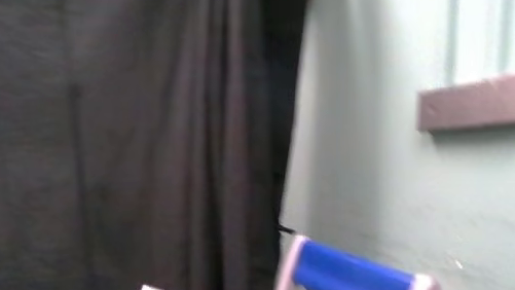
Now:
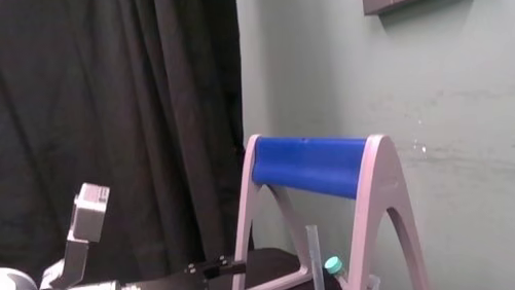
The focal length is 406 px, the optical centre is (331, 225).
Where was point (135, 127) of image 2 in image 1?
[184, 193]
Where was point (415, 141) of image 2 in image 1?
[450, 253]
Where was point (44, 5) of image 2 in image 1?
[131, 78]
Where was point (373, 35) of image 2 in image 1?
[423, 148]
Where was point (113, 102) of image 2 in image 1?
[169, 167]
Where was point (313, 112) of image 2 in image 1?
[353, 204]
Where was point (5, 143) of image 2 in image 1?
[65, 190]
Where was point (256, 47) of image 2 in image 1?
[308, 134]
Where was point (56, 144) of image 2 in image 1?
[108, 197]
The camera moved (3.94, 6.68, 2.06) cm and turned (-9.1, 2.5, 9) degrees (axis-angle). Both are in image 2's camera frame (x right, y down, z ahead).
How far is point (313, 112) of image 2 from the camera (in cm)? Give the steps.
In image 1: (353, 204)
Lens distortion: small
Without the rotation = (353, 204) rotated by (9.1, -2.5, -9) degrees = (327, 137)
Disparity in y = 137 - 112 = 25 px
Pixels from centre = 137 - 225 = -88 px
Depth = (focal length * move down - pixels from centre * move ahead) / disparity = (406 * 6.68 - (-88) * 2.06) / 25 = (2712.08 - (-181.28)) / 25 = 2893.36 / 25 = 115.7 cm
